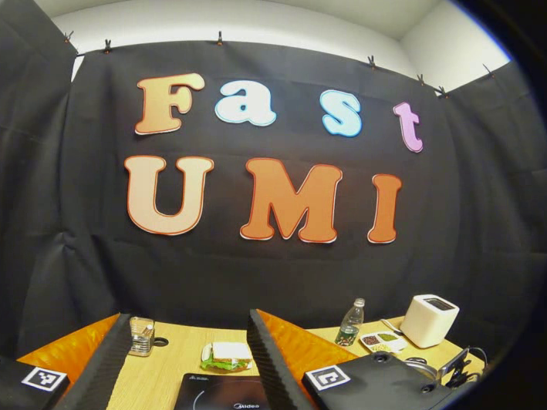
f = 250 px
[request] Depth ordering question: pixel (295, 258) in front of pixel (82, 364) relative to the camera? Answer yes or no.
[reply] no
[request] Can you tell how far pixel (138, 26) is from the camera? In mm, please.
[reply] 720 mm
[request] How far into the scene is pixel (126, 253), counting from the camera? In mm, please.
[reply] 718 mm
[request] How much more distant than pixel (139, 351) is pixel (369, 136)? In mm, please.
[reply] 480 mm
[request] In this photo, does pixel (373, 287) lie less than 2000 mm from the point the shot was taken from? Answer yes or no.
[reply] yes
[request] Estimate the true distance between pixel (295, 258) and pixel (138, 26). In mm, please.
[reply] 1298 mm
